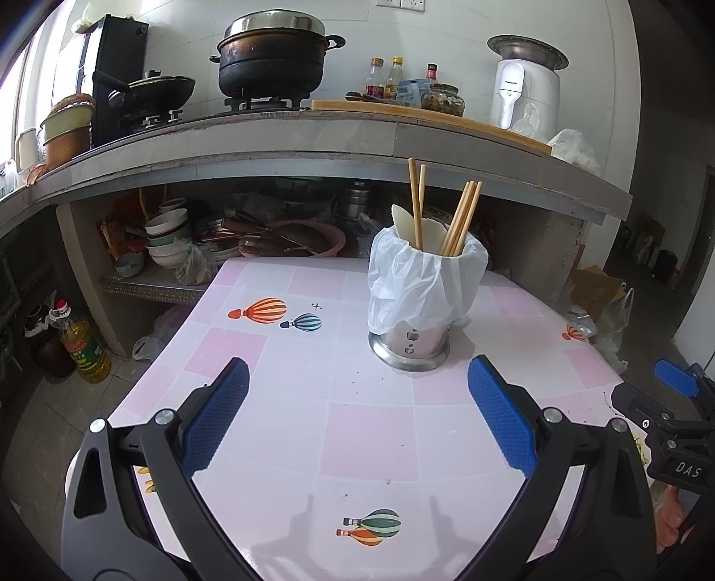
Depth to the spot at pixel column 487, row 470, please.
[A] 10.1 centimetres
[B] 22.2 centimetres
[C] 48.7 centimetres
[B]
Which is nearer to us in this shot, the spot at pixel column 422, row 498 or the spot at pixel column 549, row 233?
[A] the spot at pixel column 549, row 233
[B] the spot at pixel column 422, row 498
[B]
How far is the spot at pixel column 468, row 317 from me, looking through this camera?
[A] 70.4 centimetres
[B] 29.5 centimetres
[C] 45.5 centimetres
[C]
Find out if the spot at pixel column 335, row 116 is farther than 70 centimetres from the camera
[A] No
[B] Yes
[A]
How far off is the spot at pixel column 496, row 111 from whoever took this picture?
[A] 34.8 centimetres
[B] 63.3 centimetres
[B]
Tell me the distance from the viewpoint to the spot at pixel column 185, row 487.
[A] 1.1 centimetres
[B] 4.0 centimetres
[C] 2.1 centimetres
[B]
